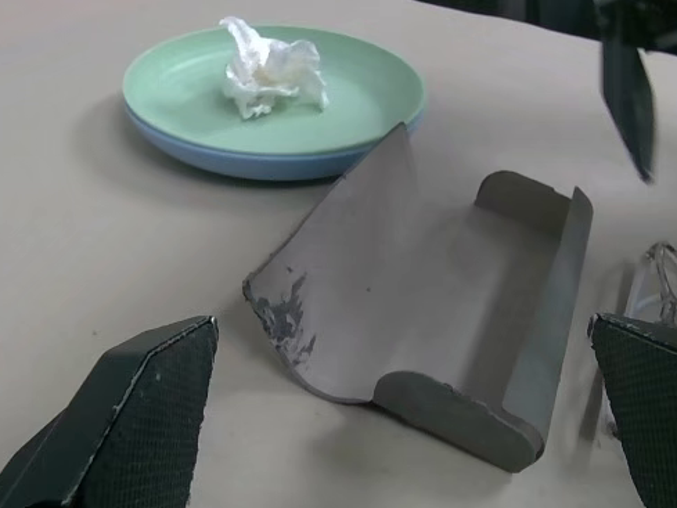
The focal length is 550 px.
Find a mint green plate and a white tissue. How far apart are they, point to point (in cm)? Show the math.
Mint green plate: pixel (173, 83), depth ≈ 36.0 cm
White tissue: pixel (269, 69), depth ≈ 34.6 cm
Gap across the image ≈ 6.6 cm
Depth gap = 36.0 − 34.6 = 1.4 cm
Total distance = √(gap across the image² + depth gap²) = √(6.6² + 1.4²) = 6.7 cm
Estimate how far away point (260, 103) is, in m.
0.346
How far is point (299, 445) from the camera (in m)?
0.177
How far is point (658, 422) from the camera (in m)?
0.079
